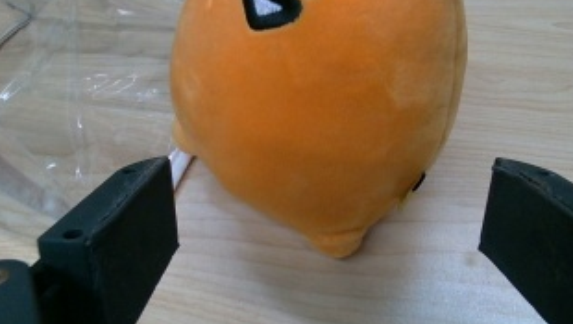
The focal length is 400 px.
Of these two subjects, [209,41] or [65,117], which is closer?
[209,41]

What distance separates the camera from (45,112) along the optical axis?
0.295 m

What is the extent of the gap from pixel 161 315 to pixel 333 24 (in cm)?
14.9

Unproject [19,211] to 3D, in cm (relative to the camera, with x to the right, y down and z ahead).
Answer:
(-15.8, 3.0, 24.0)

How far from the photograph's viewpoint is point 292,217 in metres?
0.161

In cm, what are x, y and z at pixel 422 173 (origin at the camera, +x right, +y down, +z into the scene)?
(5.0, 0.4, 14.7)

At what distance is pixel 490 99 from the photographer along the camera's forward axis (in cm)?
23.4

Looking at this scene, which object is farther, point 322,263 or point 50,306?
point 322,263

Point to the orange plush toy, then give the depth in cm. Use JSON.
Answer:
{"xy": [322, 91], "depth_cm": 12.3}

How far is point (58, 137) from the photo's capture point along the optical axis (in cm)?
27.5

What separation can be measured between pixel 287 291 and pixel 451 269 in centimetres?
7.5

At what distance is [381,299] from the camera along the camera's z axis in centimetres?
17.4

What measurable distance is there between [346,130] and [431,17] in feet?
0.134

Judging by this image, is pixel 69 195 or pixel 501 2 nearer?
pixel 69 195

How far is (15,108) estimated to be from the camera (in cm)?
30.4

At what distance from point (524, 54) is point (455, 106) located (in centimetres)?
15.2

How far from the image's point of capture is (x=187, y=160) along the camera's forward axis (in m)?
0.237

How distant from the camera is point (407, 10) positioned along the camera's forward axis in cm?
11.3
